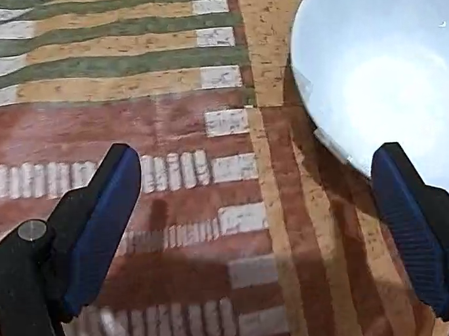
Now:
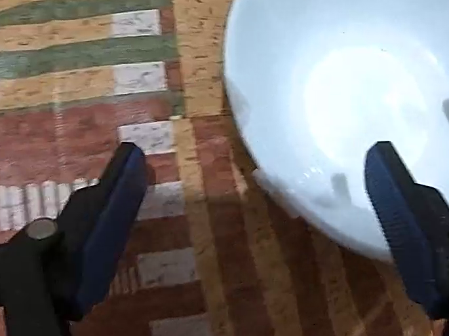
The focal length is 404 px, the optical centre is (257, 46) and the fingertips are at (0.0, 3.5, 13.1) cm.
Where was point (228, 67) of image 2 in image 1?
[295, 62]
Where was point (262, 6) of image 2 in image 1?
[315, 22]
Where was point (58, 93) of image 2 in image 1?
[155, 88]
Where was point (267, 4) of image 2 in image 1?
[318, 21]
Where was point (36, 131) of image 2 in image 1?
[136, 117]
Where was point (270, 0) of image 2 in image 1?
[320, 19]
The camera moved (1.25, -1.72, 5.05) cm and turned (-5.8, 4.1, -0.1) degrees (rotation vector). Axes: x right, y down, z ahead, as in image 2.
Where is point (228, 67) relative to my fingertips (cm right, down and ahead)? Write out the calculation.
Same point in image 1: (295, 62)
Lens distortion: small
With the camera's turn undone = (295, 62) rotated by (5.8, -4.1, 0.1) degrees = (266, 21)
Shift in y = 21 - 67 = -46 px
Pixels from centre = 21 - 46 = -25 px
Depth = (focal length * move down - pixels from centre * move ahead) / shift = (404 * (-1.72) - (-25) * 5.05) / (-46) = (-694.88 - (-126.25)) / (-46) = -568.63 / (-46) = 12.4 cm
Right of the camera = (x - centre x) * depth / focal length = (228 - 257) * 12.4 / 404 = -0.9 cm
Down from the camera = (y - centre y) * depth / focal length = (67 - 46) * 12.4 / 404 = 0.6 cm
From the fingertips = (right, down, depth) - fingertips = (-0.9, 0.6, 12.4) - (0.0, 3.5, 13.1) = (-0.9, -2.9, -0.7) cm
Would the fingertips close on that exact spot? no
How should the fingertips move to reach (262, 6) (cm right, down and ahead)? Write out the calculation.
Same point in image 1: (315, 22)
Lens distortion: small
With the camera's turn undone = (315, 22) rotated by (5.8, -4.1, 0.1) degrees = (286, -19)
Shift in y = -19 - 6 = -25 px
Pixels from centre = -19 - 46 = -65 px
Depth = (focal length * move down - pixels from centre * move ahead) / shift = (404 * (-1.72) - (-65) * 5.05) / (-25) = (-694.88 - (-328.25)) / (-25) = -366.63 / (-25) = 14.7 cm
Right of the camera = (x - centre x) * depth / focal length = (262 - 257) * 14.7 / 404 = 0.2 cm
Down from the camera = (y - centre y) * depth / focal length = (6 - 46) * 14.7 / 404 = -1.5 cm
From the fingertips = (right, down, depth) - fingertips = (0.2, -1.5, 14.7) - (0.0, 3.5, 13.1) = (0.2, -5.0, 1.6) cm
Would the fingertips close on that exact spot? no
